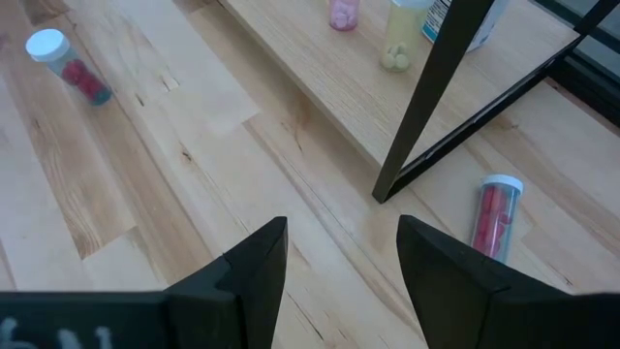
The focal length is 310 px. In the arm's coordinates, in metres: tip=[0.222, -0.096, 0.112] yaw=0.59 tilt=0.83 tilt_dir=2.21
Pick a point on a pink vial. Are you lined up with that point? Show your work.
Pink vial: pixel (502, 187)
Going straight down, the gripper lands at: (339, 282)
Offset right in the picture ≈ 0.117 m
Offset up in the picture ≈ 0.059 m
Picture right, in the arm's axes = (cos(yaw), sin(yaw)) = (cos(0.59), sin(0.59)) = (0.831, 0.556)
Picture up, in the arm's axes = (-sin(yaw), cos(yaw)) = (-0.556, 0.831)
Move = offset right × picture right + offset up × picture up = 0.117 × (0.831, 0.556) + 0.059 × (-0.556, 0.831) = (0.064, 0.114) m
Target = tip + move = (0.222, -0.096) + (0.064, 0.114) = (0.286, 0.018) m
Distance to move = √(0.064² + 0.114²) = 0.131 m
Lined up (within 0.02 m)? 0.131 ≥ 0.02, so no
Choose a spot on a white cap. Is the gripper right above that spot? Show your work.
White cap: pixel (48, 45)
Going straight down, the gripper lands at: (339, 282)
Offset right in the picture ≈ -0.208 m
Offset up in the picture ≈ 0.156 m
Picture right, in the arm's axes = (cos(yaw), sin(yaw)) = (cos(0.59), sin(0.59)) = (0.831, 0.556)
Picture up, in the arm's axes = (-sin(yaw), cos(yaw)) = (-0.556, 0.831)
Move = offset right × picture right + offset up × picture up = -0.208 × (0.831, 0.556) + 0.156 × (-0.556, 0.831) = (-0.260, 0.014) m
Target = tip + move = (0.222, -0.096) + (-0.260, 0.014) = (-0.038, -0.082) m
Distance to move = √((-0.260)² + 0.014²) = 0.260 m
Lined up (within 0.02 m)? 0.260 ≥ 0.02, so no
